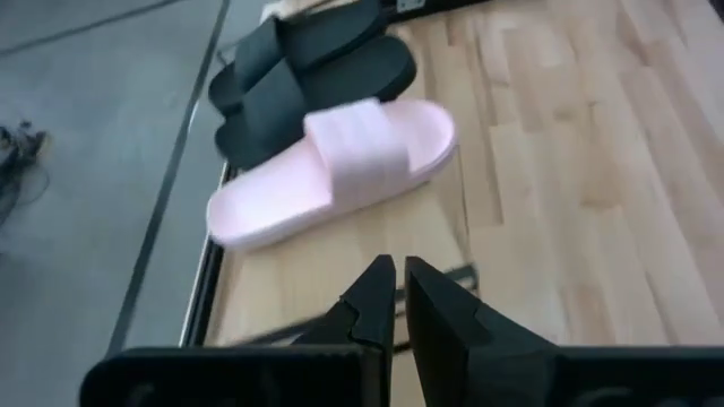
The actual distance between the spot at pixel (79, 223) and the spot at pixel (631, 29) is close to 247 centimeters.
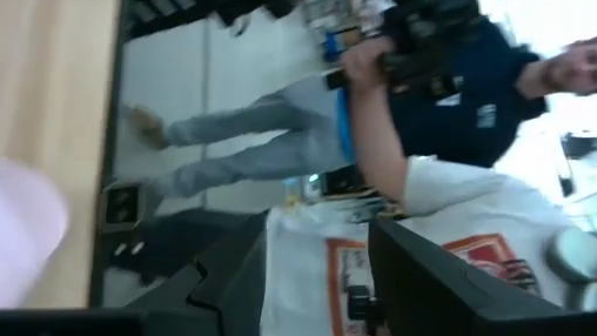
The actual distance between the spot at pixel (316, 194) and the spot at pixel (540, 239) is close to 332 centimeters.
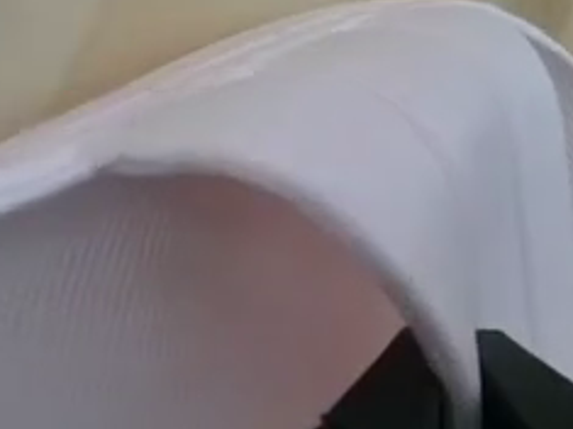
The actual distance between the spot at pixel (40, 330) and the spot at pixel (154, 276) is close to 2 centimeters.
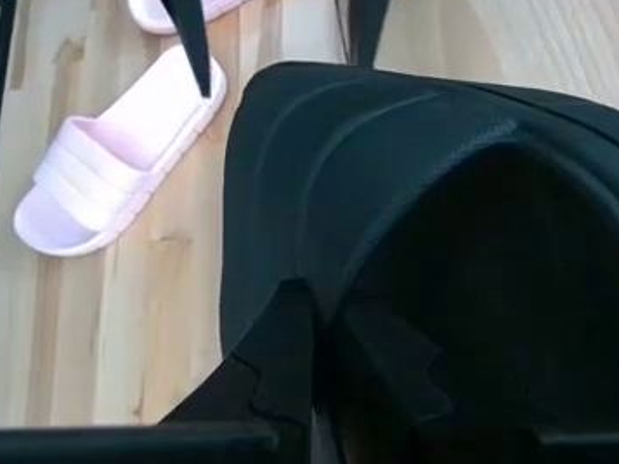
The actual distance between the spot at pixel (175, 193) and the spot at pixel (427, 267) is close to 43 centimeters.
